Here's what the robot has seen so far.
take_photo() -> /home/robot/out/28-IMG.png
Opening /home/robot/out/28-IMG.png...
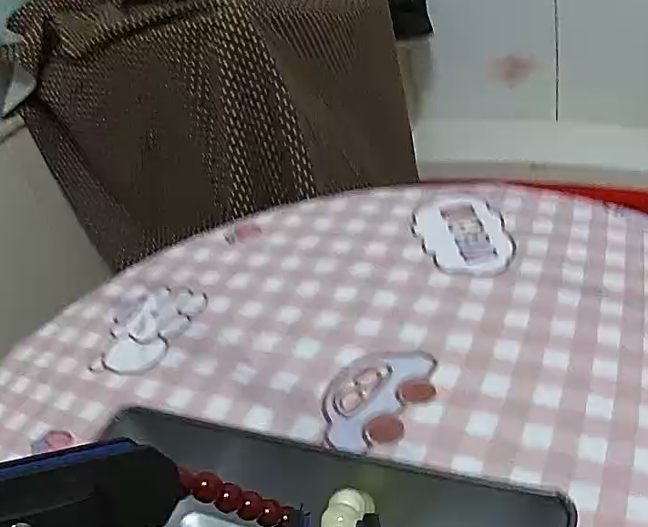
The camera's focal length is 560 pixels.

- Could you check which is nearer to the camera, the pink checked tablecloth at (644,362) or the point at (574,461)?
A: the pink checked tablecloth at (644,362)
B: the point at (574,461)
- B
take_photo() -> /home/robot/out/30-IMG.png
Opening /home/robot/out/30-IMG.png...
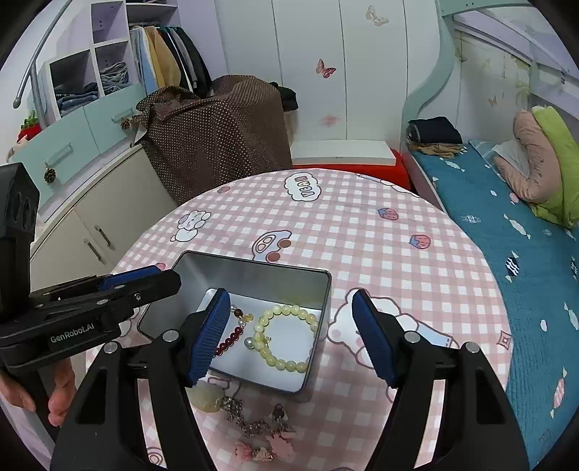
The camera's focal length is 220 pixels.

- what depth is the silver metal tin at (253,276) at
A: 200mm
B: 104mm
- A
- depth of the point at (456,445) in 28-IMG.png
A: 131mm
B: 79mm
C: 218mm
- C
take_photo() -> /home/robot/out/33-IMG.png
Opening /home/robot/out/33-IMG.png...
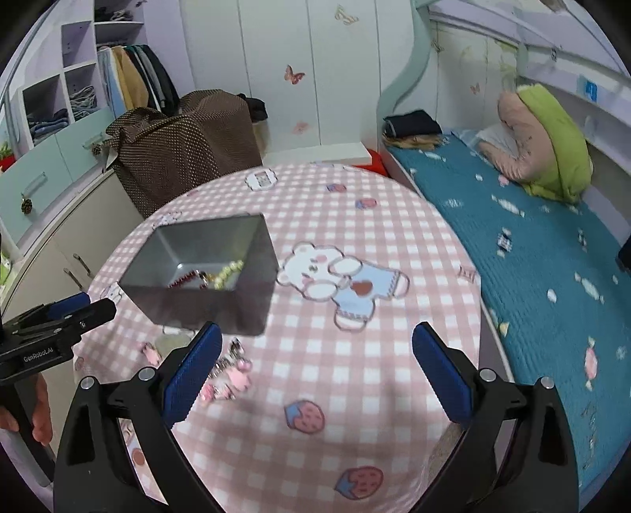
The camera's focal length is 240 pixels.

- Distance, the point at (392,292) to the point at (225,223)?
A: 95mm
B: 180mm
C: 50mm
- B
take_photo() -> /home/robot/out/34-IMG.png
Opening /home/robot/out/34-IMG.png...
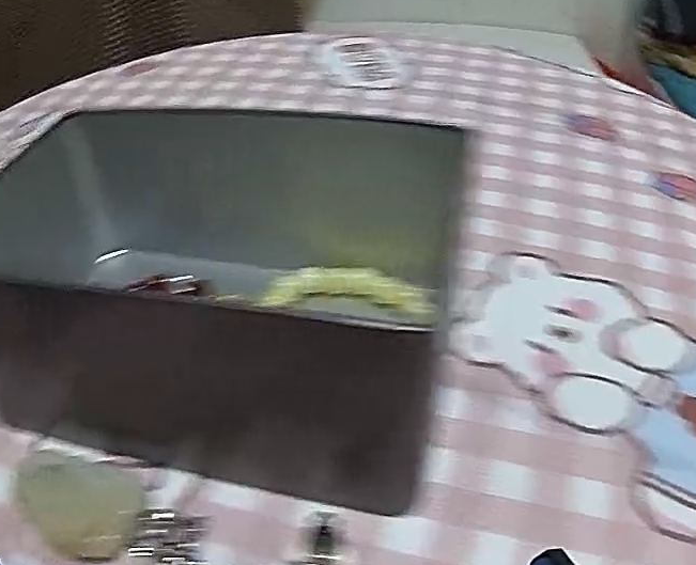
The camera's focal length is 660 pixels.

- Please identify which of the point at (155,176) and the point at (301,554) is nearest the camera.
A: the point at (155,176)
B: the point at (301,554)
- B
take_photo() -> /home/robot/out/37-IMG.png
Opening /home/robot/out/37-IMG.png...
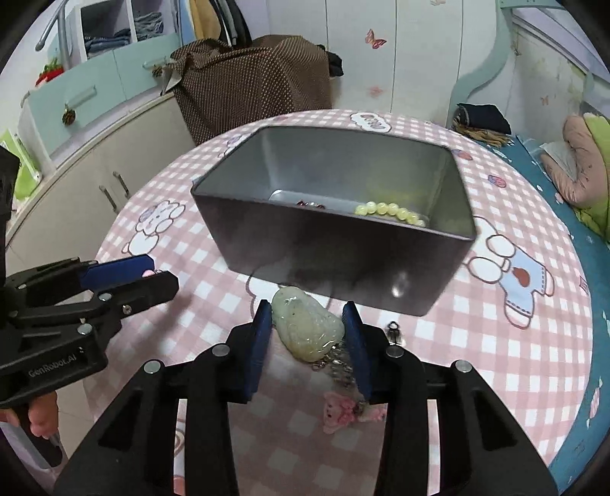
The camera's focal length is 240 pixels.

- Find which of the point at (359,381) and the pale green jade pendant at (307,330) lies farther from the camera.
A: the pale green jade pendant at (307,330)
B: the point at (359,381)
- A
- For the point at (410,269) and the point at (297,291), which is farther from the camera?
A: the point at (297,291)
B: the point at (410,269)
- A
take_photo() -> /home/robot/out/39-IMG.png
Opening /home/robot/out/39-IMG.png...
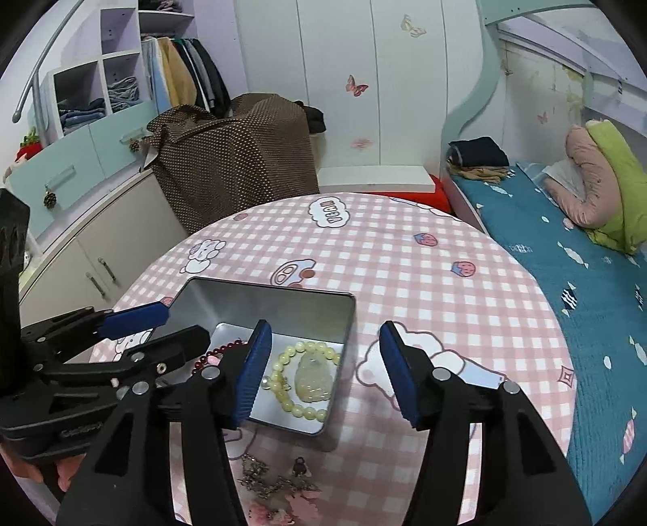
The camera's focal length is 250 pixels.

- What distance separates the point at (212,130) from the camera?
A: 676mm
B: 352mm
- A
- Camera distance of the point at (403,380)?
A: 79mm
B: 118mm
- A
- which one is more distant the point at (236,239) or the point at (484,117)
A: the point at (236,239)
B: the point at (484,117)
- B
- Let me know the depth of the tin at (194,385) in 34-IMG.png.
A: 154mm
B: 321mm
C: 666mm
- A
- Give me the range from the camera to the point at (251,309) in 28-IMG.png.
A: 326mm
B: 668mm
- A
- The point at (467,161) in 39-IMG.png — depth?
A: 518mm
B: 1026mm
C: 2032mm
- B
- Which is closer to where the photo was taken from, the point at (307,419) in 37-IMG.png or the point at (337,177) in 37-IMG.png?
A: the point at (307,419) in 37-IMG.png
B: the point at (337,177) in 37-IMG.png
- A
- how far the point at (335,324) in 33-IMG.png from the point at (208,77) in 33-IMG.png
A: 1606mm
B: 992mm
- A
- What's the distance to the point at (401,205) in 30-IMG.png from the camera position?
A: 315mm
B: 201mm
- A
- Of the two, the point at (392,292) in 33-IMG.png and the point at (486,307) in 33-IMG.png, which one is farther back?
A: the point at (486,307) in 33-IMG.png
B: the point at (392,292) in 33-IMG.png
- A
